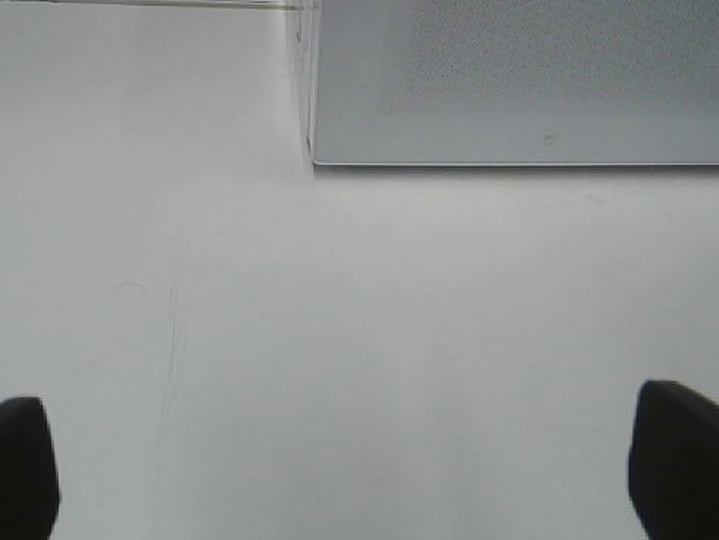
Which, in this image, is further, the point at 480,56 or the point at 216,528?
the point at 480,56

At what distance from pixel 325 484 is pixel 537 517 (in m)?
0.11

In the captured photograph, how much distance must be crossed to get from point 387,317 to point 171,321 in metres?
0.14

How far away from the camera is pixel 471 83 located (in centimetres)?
49.2

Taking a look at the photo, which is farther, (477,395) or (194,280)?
(194,280)

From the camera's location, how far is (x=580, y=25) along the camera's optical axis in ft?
1.53

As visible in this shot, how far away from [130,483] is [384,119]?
0.937 ft

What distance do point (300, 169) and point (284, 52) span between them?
6.43 inches

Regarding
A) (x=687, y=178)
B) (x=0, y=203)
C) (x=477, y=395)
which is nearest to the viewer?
(x=477, y=395)

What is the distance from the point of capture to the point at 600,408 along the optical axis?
43.0 cm

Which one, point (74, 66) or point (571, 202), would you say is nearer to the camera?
point (571, 202)

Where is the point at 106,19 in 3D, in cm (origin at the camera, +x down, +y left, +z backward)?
(-23.3, 23.6, -67.8)

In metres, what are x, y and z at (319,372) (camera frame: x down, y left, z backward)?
(0.062, 0.024, -0.434)

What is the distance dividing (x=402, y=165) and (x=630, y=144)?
6.71 inches

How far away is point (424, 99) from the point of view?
49.8 cm

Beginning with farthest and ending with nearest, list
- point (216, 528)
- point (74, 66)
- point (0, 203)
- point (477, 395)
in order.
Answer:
point (74, 66) → point (0, 203) → point (477, 395) → point (216, 528)

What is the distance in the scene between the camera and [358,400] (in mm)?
423

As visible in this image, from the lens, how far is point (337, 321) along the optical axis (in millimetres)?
460

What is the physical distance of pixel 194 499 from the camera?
0.38 meters

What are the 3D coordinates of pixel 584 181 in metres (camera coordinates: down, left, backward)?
(-0.068, -0.174, -0.564)

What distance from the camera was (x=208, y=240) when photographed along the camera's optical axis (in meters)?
0.50

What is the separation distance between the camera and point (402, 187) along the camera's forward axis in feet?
1.80

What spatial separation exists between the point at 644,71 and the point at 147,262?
0.36 m
